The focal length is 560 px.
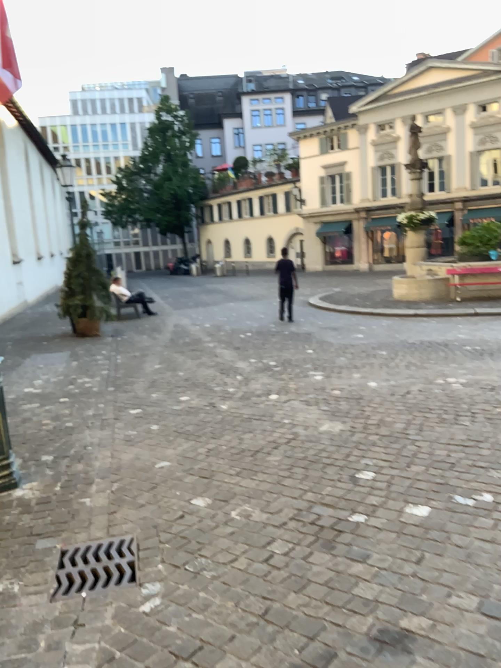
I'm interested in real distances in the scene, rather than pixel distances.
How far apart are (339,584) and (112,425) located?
3118 mm

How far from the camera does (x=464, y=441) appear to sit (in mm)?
3959

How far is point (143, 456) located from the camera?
414 centimetres

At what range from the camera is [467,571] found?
235 centimetres

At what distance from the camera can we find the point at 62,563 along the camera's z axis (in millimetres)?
2652

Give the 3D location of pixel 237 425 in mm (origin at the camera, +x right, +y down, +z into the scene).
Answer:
(-101, 836, 4738)

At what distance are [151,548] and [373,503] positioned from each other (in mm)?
1210

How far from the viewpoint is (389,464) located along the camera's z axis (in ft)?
11.9

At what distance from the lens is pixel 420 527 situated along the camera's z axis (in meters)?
2.76

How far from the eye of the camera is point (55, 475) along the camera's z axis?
387 cm

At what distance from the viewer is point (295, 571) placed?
2.44m

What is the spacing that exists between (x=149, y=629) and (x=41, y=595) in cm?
59

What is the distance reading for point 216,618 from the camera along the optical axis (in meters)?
2.14

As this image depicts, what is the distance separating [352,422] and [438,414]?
28.2 inches

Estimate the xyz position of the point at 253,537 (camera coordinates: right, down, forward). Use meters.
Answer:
(0.02, 1.04, 2.77)

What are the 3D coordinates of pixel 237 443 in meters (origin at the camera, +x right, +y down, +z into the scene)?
(-0.09, 0.89, 4.27)

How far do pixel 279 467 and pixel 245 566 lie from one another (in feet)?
4.11
